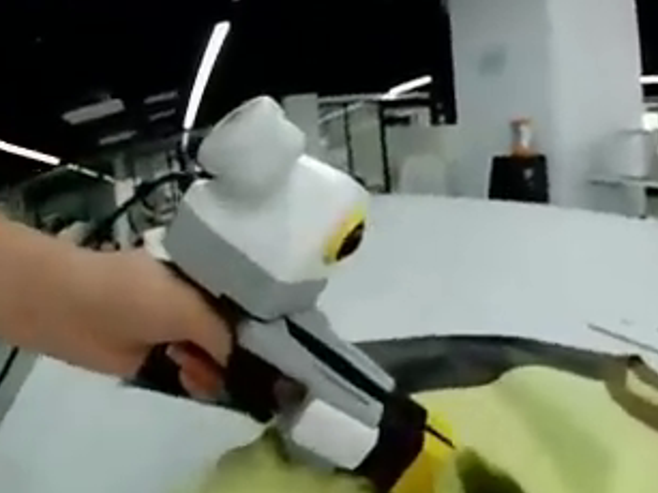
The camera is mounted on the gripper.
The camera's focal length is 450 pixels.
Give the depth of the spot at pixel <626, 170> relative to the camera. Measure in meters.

The spot at pixel <626, 170> sits about 2.138m away.

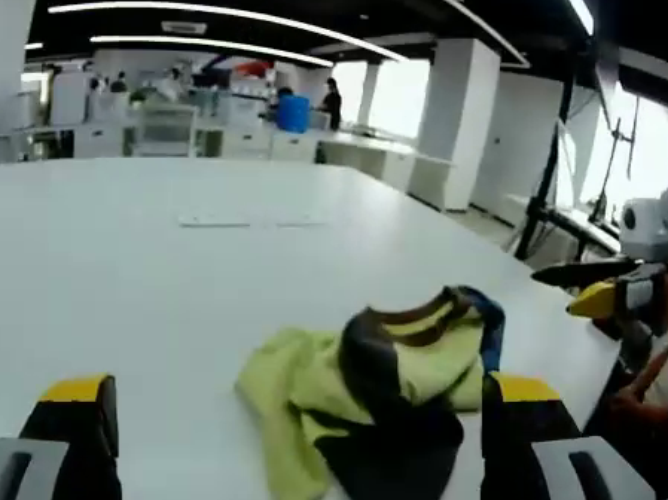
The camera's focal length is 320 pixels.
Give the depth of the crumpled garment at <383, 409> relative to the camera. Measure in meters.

The crumpled garment at <383, 409> sits about 0.216m away.

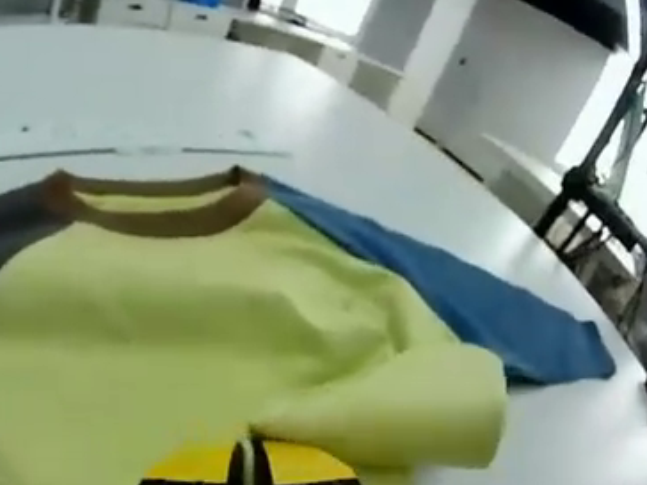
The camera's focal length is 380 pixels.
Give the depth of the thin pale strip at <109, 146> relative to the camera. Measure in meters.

The thin pale strip at <109, 146> sits about 0.233m away.

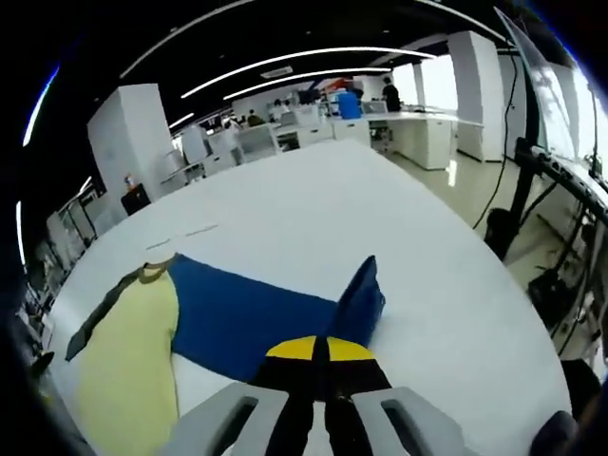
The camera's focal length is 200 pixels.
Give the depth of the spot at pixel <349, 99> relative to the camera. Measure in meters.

The spot at pixel <349, 99> sits about 1.898m away.

